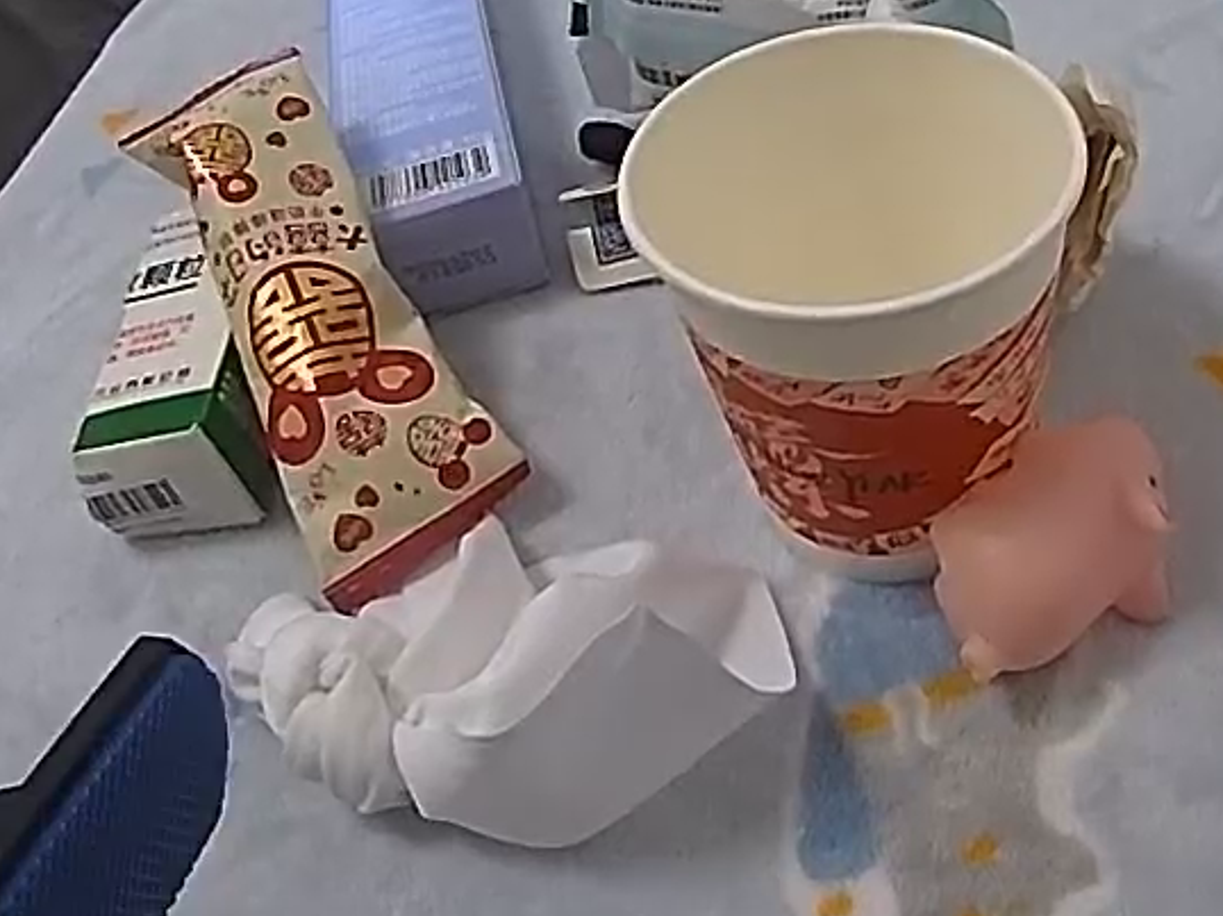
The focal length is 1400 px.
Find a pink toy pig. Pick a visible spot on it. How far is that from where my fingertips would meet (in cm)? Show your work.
Where the fingertips would meet: pixel (800, 688), depth ≈ 12.9 cm
Pink toy pig: pixel (1065, 546), depth ≈ 22.3 cm
Forward = object depth - fingertip depth = 22.3 - 12.9 = 9.4 cm
Right of the fingertips ≈ 4.4 cm
Down from the fingertips ≈ 0.3 cm
Distance = √(forward² + right² + down²) = √(9.4² + 4.4² + 0.3²) = 10.4 cm
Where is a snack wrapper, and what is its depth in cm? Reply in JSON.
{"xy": [323, 319], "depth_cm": 26.9}
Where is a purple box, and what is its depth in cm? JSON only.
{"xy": [426, 101], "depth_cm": 33.0}
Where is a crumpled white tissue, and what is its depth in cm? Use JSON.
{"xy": [528, 683], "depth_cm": 21.5}
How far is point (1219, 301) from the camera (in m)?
0.29
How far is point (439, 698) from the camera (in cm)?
22.0
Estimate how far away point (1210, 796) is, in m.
0.21
